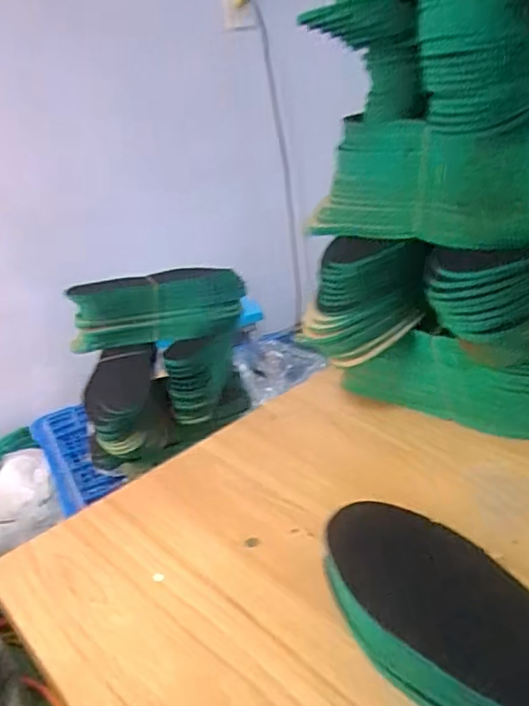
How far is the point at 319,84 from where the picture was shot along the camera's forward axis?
108.5 cm

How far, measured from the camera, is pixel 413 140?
18.50 inches

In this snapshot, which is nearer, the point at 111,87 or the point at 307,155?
the point at 111,87

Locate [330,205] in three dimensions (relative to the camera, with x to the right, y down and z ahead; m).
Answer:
(0.065, -0.144, 0.548)

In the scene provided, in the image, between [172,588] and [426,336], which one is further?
[426,336]

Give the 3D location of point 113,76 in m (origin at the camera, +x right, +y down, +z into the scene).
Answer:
(-0.215, -0.392, 0.796)

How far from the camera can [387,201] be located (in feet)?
1.634

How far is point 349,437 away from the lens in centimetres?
55.6

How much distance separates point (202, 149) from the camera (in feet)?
3.735

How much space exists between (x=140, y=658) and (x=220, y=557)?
0.300ft

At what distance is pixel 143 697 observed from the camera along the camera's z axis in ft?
1.105

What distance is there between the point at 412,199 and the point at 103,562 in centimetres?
38.9

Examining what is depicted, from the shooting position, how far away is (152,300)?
33.60 inches

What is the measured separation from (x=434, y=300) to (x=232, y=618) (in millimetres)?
273

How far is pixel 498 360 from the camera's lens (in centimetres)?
49.1

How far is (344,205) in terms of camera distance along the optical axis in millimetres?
537

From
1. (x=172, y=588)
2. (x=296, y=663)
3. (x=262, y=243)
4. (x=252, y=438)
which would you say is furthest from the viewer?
(x=262, y=243)

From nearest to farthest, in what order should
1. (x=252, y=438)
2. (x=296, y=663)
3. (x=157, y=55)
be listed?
1. (x=296, y=663)
2. (x=252, y=438)
3. (x=157, y=55)

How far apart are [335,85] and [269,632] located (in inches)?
40.08

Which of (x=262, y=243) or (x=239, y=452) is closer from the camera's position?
(x=239, y=452)

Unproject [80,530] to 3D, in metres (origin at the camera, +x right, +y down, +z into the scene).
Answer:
(-0.155, 0.149, 0.473)

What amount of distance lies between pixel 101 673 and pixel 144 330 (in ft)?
1.861

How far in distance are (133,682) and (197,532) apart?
0.124 metres
